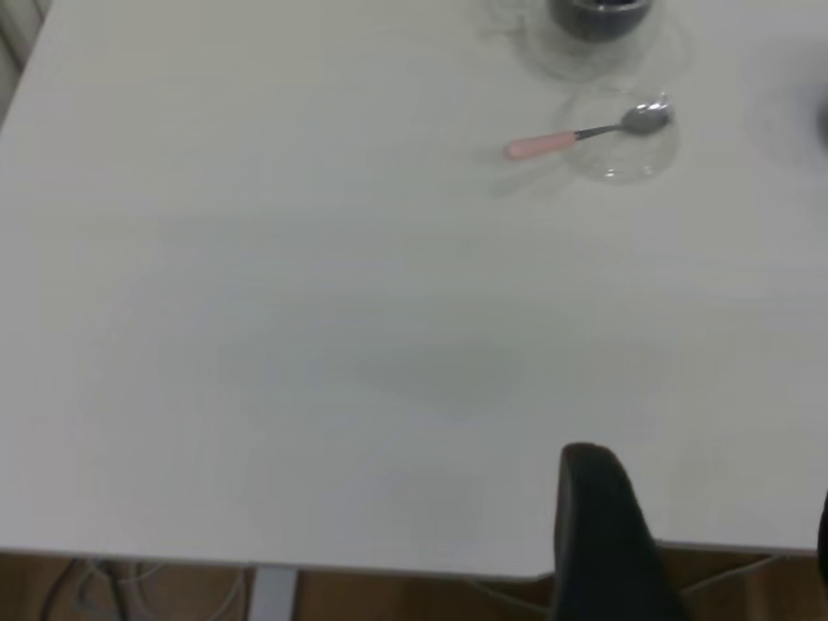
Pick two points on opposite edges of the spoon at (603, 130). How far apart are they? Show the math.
Real span ~ 12.7 cm
Edge pixels: (512, 159), (671, 110)
Apparent span = sqrt((671 - 512)**2 + (159 - 110)**2) = 166 px
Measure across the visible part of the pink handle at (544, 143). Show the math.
Real span ~ 5.4 cm
Edge pixels: (504, 152), (575, 138)
Apparent span = sqrt((575 - 504)**2 + (152 - 138)**2) = 72 px
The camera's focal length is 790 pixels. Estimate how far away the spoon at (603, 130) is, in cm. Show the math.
Depth = focal length * real span / apparent span = 790 * 12.7 / 166 = 60.4 cm
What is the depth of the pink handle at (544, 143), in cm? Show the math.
Depth = focal length * real span / apparent span = 790 * 5.4 / 72 = 59.2 cm
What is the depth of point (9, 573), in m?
1.040
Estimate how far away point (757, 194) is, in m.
0.561
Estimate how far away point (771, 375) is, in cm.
50.1
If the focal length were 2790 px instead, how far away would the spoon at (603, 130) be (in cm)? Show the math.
Depth = focal length * real span / apparent span = 2790 * 12.7 / 166 = 213.5 cm
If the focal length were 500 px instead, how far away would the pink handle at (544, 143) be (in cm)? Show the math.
Depth = focal length * real span / apparent span = 500 * 5.4 / 72 = 37.5 cm
